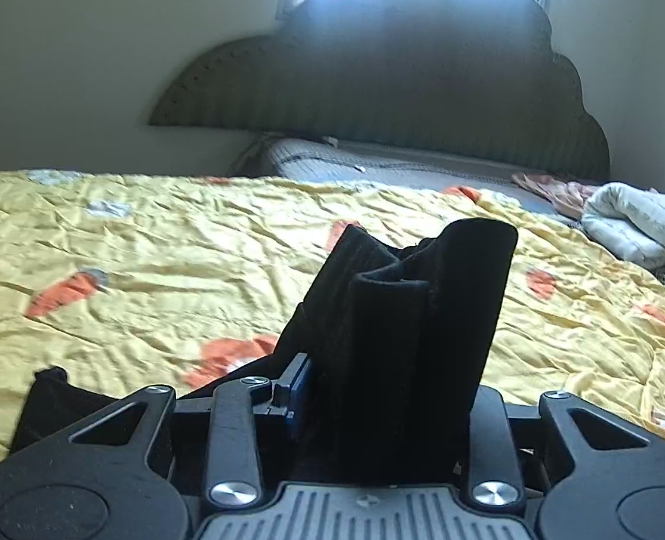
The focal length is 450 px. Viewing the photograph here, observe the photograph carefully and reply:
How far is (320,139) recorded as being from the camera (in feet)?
4.805

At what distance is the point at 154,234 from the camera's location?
52.0cm

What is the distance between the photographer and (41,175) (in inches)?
25.95

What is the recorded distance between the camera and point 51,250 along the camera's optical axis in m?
0.442

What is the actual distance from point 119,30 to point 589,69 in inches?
80.81

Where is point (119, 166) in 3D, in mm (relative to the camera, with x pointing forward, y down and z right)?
(1392, -352, -746)

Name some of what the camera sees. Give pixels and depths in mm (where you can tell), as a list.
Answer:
- black pants (408, 332)
- yellow bedspread (133, 267): 436 mm
- dark scalloped headboard (402, 76): 1501 mm

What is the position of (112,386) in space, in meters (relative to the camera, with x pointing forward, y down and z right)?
(0.289, 0.085, -0.161)

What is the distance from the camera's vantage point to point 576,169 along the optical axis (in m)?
1.913

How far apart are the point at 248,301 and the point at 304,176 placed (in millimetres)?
672

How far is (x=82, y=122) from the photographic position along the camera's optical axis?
4.243ft

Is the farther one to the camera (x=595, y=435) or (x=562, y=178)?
(x=562, y=178)

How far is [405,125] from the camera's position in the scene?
5.218ft

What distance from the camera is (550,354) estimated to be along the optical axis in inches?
16.23

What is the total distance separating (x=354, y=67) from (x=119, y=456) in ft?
5.140

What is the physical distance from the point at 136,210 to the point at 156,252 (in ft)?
0.462

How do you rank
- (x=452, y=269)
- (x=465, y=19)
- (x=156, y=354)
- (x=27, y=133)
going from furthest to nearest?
(x=465, y=19) → (x=27, y=133) → (x=156, y=354) → (x=452, y=269)

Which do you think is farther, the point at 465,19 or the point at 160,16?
the point at 465,19
